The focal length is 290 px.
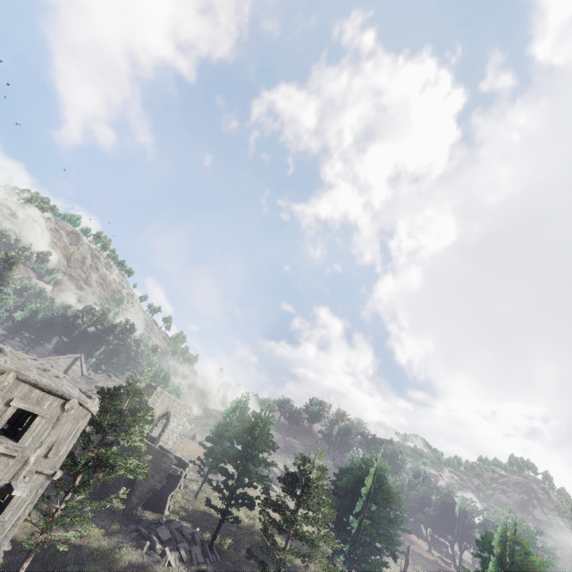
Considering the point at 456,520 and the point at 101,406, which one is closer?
the point at 101,406

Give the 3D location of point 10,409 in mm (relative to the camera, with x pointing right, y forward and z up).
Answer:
(-8872, 9203, -3983)

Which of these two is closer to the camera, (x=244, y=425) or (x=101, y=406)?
(x=101, y=406)

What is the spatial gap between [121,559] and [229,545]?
373 inches

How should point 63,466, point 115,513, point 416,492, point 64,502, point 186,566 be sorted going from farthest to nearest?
point 416,492, point 115,513, point 186,566, point 64,502, point 63,466

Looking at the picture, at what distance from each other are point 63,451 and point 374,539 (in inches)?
926

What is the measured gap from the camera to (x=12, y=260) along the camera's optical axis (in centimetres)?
4150

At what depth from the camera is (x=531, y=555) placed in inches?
721

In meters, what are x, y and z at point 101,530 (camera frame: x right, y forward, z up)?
(-12.63, 19.58, -16.73)

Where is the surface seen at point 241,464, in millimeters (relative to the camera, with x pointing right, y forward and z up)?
(-3804, 24594, -15333)

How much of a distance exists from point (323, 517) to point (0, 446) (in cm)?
1646

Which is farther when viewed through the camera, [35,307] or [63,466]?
[35,307]

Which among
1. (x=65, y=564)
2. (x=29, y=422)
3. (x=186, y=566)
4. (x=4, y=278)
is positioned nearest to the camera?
(x=29, y=422)

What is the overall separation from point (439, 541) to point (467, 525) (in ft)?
65.8

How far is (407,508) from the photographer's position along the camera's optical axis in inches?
2559

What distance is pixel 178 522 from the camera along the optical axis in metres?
22.9

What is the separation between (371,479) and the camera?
2447cm

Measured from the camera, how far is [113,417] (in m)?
15.6

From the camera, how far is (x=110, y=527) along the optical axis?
67.8 ft

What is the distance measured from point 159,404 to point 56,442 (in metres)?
18.7

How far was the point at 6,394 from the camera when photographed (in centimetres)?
916

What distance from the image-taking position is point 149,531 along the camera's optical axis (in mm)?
21000

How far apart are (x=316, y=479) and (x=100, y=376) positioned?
33.8 metres
